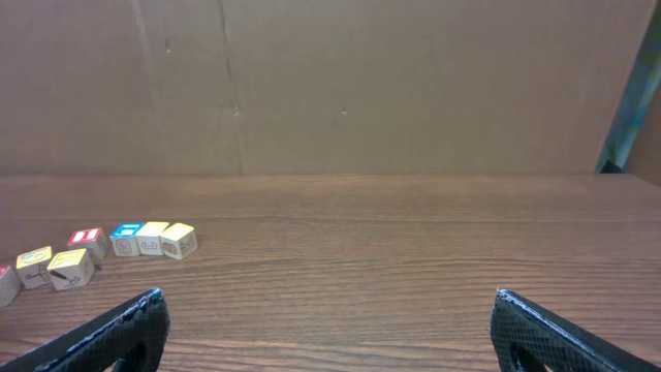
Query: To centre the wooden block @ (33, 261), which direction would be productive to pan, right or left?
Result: left
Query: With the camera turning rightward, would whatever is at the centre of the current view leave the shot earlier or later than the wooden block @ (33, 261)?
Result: later
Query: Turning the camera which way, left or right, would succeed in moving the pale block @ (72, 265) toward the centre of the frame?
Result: left
